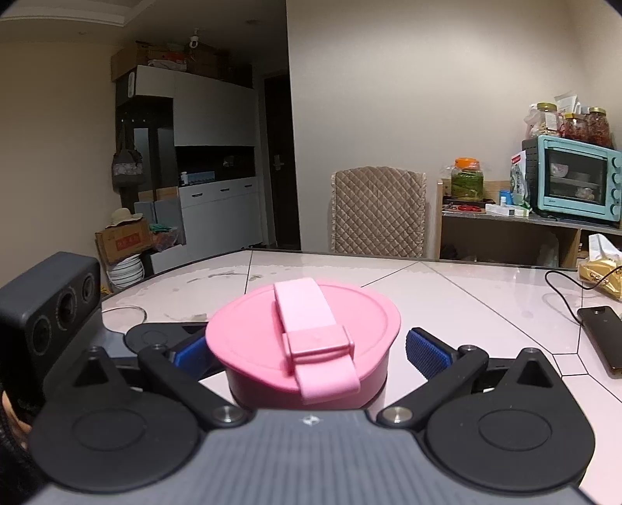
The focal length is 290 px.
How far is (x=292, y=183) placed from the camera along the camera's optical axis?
310.6 centimetres

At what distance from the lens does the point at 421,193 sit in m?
1.14

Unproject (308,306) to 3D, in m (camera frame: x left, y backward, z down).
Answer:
(0.002, -0.119, 0.018)

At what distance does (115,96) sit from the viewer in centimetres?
169.1

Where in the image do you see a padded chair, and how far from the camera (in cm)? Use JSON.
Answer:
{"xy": [379, 212], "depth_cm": 121.4}

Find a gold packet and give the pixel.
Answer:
(603,274)

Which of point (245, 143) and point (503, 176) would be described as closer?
point (503, 176)

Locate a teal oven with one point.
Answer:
(575, 183)

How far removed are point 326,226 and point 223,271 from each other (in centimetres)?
95.9

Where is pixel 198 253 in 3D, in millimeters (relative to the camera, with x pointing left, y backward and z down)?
(1000, -2411, -84)

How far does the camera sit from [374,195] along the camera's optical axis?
1211 mm

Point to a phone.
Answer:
(601, 338)

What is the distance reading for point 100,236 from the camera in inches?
64.64

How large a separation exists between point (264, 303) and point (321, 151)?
4.524ft

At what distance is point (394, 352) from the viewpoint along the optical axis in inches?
12.37

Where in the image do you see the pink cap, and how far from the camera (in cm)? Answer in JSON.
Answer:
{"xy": [303, 342], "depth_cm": 9.8}

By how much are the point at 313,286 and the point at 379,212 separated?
1143 mm

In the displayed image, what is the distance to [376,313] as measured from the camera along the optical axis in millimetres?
131

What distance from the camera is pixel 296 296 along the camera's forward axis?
12.6cm

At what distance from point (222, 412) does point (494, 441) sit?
0.185ft

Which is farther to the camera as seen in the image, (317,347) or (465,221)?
(465,221)

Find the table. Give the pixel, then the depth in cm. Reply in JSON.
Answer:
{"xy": [467, 288], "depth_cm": 45.8}
